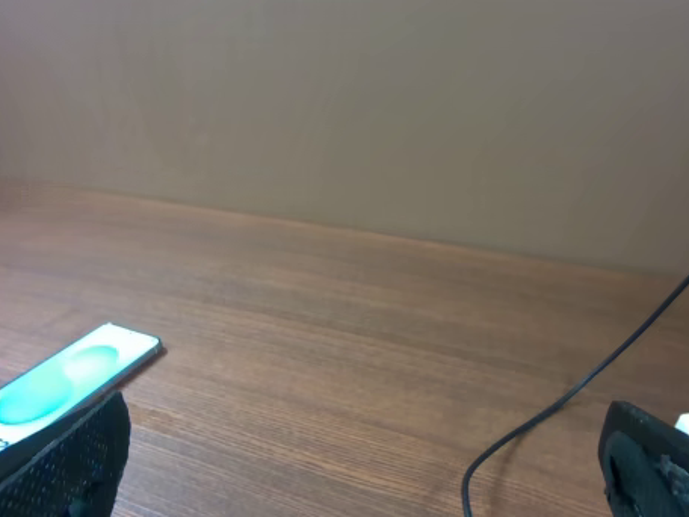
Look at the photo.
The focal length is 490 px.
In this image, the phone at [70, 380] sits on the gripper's left.
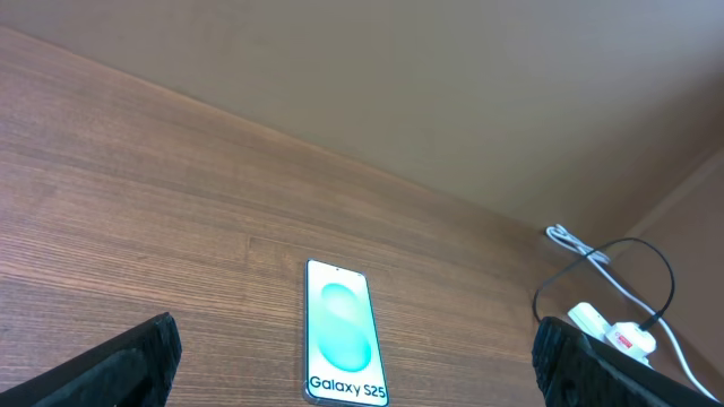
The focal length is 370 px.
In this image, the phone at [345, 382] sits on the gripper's left.
